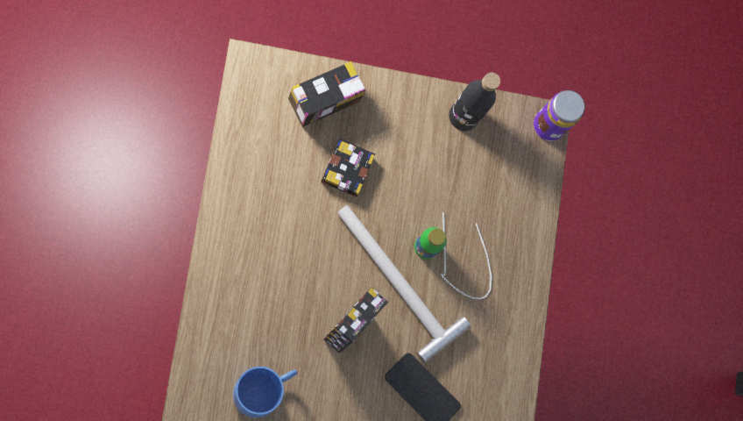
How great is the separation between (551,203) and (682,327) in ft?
3.561

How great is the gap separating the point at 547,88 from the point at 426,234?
1.263m

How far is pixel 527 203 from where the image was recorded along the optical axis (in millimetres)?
2778

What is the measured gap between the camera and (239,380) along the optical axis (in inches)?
100.09

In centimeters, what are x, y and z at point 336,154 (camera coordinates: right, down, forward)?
(-6.6, -10.4, 271.0)

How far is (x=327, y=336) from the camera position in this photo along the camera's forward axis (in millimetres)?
2615

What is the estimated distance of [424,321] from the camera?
267.7cm

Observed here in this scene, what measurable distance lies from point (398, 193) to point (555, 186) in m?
0.308

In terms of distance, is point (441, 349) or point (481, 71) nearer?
point (441, 349)

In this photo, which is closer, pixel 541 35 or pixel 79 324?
pixel 79 324

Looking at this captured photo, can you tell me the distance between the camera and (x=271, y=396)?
262.1cm

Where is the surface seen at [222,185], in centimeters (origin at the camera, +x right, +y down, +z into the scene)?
(-27.8, -4.6, 269.3)

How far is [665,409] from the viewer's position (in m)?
3.669

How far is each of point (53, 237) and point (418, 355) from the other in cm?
122.3

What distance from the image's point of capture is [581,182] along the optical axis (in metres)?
3.762

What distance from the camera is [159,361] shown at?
11.473ft

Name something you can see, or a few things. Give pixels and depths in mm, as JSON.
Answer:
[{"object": "box", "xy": [326, 94], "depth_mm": 2681}]

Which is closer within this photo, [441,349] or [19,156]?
[441,349]
